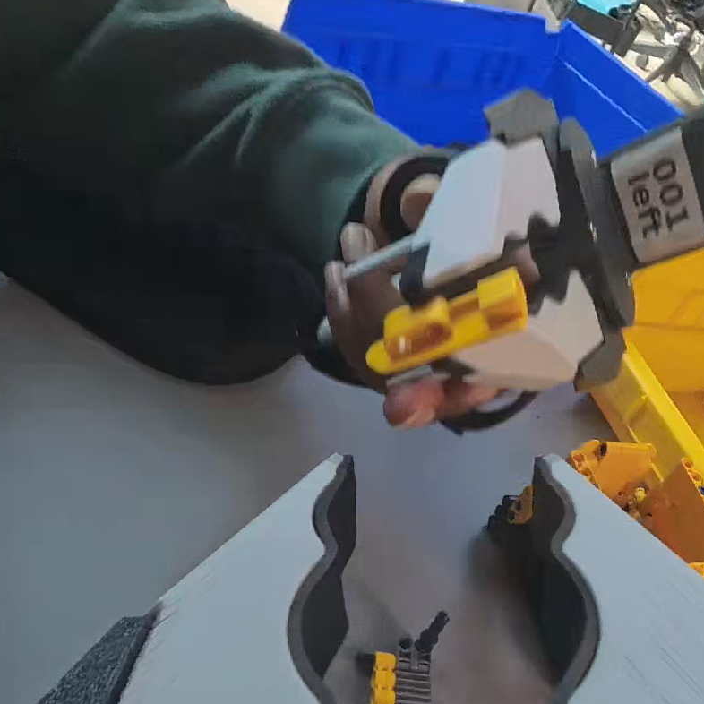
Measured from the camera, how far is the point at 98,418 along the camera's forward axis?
335mm

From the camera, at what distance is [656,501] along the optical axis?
32.7 centimetres

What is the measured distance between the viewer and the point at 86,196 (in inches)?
14.91

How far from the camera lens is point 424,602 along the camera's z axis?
0.302 meters

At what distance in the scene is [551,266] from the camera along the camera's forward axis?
253 millimetres

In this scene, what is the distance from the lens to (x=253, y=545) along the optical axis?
0.106 metres

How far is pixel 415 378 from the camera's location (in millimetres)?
210
